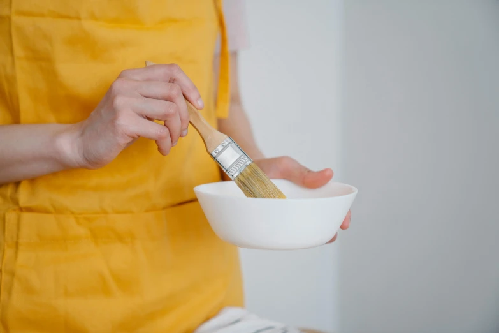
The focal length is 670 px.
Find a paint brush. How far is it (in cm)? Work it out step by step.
Pixel: (232, 158)
Edges: (145, 62), (270, 198)
Size in pixels = sqrt((270 - 145)^2 + (198 - 62)^2) = 185 px
Actual size: about 19.7 cm
Depth = focal length * actual size / size in pixels = 670 * 19.7 / 185 = 71.3 cm
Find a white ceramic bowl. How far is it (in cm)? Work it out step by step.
Pixel: (276, 215)
Edges: (204, 214), (346, 215)
Size in pixels = sqrt((346 - 204)^2 + (215 - 214)^2) = 142 px
Actual size: about 14.0 cm
Depth = focal length * actual size / size in pixels = 670 * 14.0 / 142 = 66.1 cm
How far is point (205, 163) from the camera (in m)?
0.857
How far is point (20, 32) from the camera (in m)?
0.740
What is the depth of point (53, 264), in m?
0.746
